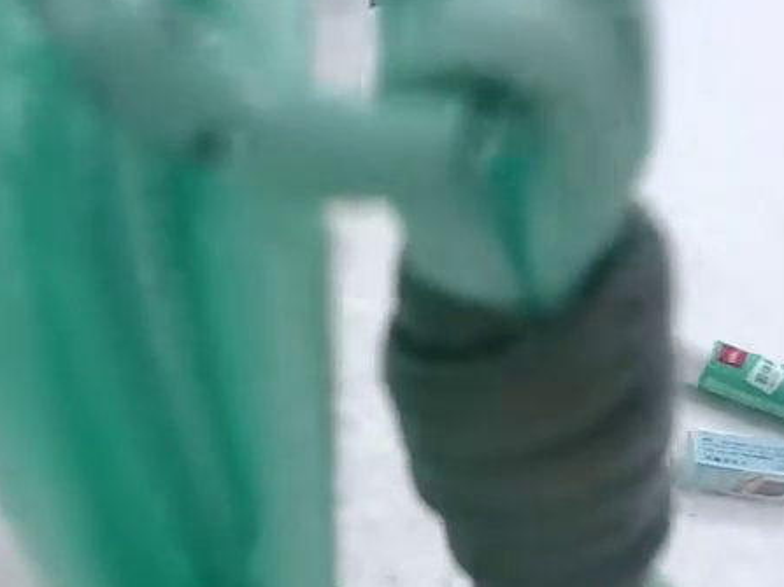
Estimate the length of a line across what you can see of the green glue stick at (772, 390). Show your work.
Actual size ~ 1.9 cm
Edges: (765, 412), (782, 365)
Size in pixels = sqrt((782 - 765)**2 + (412 - 365)**2) = 50 px
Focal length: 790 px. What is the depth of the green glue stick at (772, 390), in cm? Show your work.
Depth = focal length * actual size / size in pixels = 790 * 1.9 / 50 = 30.0 cm
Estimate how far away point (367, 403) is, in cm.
30.7
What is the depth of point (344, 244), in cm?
36.7
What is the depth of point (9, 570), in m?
0.265
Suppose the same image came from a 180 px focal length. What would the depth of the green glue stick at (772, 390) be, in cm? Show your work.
Depth = focal length * actual size / size in pixels = 180 * 1.9 / 50 = 6.8 cm
